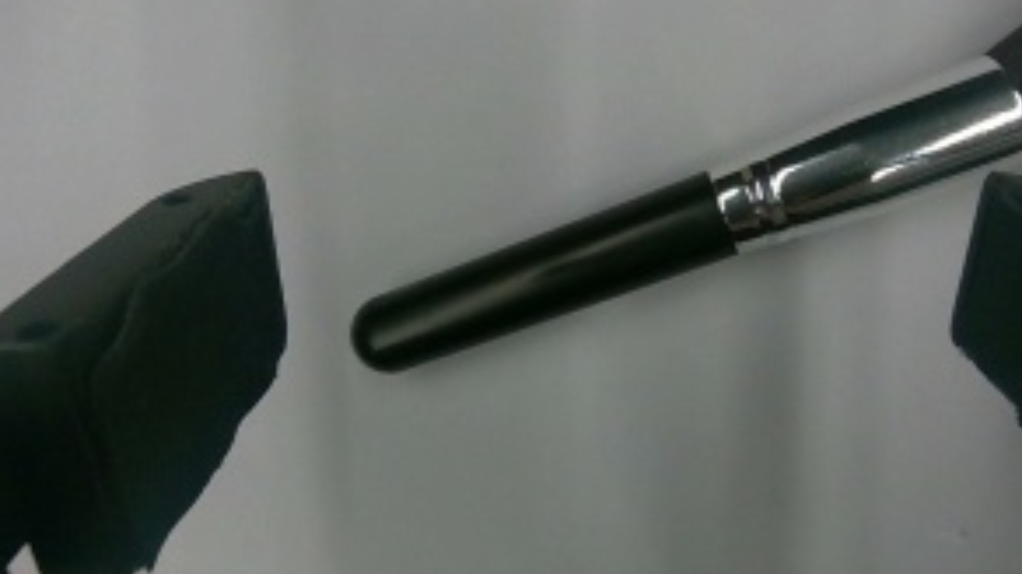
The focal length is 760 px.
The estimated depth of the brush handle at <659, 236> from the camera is 14 centimeters.
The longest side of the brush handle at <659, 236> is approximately 8 centimeters.
